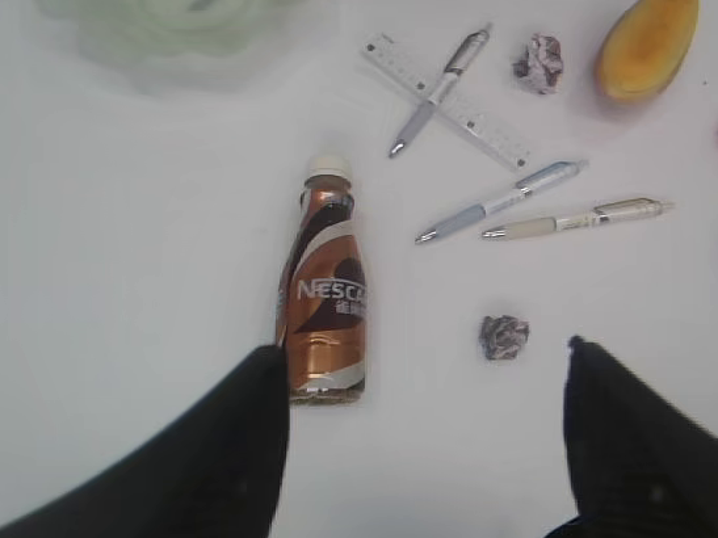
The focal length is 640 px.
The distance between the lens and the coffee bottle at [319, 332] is 38.7 centimeters.
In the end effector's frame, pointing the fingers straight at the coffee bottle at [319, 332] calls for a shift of 6.2 centimeters to the left and 12.9 centimeters down.
